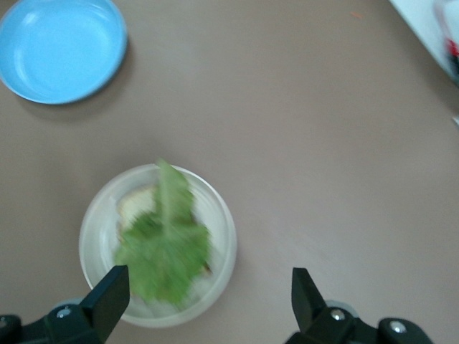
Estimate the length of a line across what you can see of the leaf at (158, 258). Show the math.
Real span: about 13.9 cm
Opposite edges: (139, 295), (192, 193)
Span in the image = sqrt((192 - 139)^2 + (295 - 193)^2) = 115 px
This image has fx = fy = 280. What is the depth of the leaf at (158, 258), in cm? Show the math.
Distance = focal length * real span / span in the image = 280 * 13.9 / 115 = 33.8 cm
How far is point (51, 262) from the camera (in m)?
0.377
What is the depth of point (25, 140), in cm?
41.3
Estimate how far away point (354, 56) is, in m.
0.426
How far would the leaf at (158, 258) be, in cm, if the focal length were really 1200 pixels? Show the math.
Distance = focal length * real span / span in the image = 1200 * 13.9 / 115 = 145.0 cm
